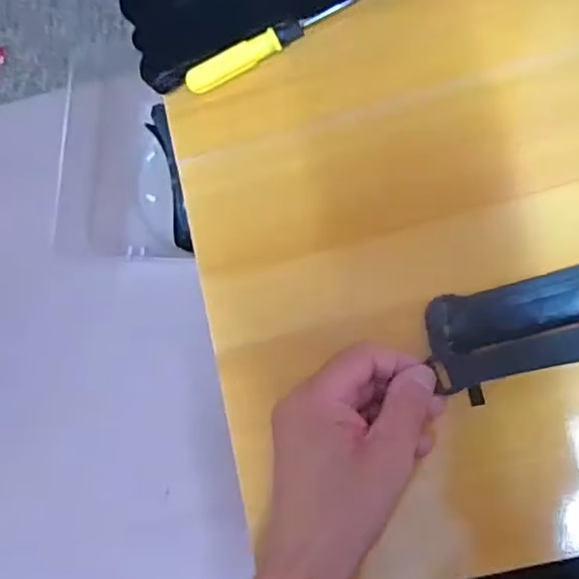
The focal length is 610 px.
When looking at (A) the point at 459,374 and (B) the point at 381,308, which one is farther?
(B) the point at 381,308

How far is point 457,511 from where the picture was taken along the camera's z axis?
0.600 m

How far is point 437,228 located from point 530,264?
6.6cm

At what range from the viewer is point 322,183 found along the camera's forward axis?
0.407 m

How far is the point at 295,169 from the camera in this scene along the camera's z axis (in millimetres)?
409

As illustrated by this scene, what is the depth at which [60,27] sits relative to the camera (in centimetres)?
109.6

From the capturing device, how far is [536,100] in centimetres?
37.5

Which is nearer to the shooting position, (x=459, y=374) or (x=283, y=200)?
(x=459, y=374)

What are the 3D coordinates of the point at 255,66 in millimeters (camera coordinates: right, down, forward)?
(-20, -148, 417)

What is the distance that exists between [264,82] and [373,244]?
129 mm

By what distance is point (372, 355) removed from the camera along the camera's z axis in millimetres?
335

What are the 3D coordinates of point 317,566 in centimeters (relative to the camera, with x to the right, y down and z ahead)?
(1.5, 13.3, 29.6)

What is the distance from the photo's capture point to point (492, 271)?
0.390m

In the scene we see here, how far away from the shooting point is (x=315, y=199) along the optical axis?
1.334 feet

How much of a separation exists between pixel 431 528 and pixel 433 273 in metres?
0.332

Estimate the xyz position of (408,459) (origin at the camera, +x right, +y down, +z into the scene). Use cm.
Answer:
(6.2, 8.7, 30.9)

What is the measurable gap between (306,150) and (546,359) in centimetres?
20.4

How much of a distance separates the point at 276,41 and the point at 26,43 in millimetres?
848

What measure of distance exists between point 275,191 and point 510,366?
18.7 cm

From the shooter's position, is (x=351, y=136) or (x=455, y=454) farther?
(x=455, y=454)

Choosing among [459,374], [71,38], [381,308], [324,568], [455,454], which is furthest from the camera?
[71,38]

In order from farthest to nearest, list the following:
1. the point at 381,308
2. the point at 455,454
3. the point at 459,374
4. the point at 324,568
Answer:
the point at 455,454
the point at 381,308
the point at 459,374
the point at 324,568

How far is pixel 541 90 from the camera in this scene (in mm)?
373
